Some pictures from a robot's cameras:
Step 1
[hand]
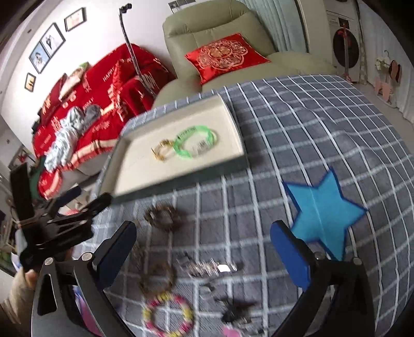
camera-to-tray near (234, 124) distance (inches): 9.7
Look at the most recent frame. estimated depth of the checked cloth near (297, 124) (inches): 9.4
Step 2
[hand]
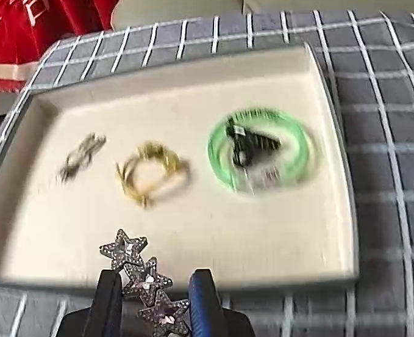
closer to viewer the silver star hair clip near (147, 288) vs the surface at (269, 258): silver star hair clip near (147, 288)
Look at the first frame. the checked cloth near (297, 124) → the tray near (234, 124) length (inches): 4.7
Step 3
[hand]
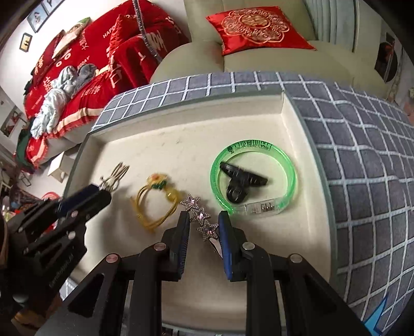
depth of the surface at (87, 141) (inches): 7.9
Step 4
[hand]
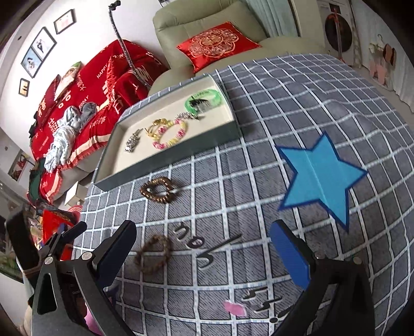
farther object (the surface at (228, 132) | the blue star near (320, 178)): surface at (228, 132)
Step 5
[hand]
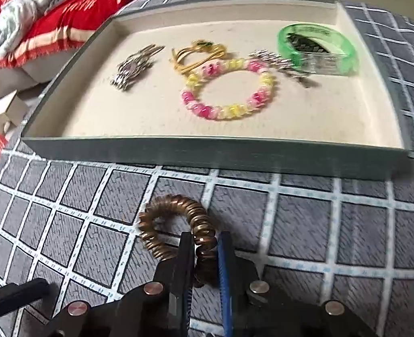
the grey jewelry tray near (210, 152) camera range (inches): 5.6
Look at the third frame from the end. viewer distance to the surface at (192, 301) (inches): 3.9
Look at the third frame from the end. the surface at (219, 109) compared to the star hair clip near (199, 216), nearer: star hair clip near (199, 216)
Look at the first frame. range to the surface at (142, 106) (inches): 32.9
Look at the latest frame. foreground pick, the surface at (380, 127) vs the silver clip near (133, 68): surface at (380, 127)
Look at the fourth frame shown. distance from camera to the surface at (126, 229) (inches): 3.7
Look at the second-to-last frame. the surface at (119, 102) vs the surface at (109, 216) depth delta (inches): 21.1
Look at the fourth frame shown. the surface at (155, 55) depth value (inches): 47.2
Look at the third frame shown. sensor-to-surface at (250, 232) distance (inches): 4.7
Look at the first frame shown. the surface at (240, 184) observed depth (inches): 8.5
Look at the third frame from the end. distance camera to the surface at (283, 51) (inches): 17.0
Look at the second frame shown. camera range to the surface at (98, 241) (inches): 10.6
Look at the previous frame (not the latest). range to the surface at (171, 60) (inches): 36.9
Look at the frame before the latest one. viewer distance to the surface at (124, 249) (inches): 3.3
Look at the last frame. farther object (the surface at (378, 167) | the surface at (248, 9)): surface at (248, 9)
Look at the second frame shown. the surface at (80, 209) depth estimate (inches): 11.5
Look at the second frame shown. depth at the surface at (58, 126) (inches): 14.6
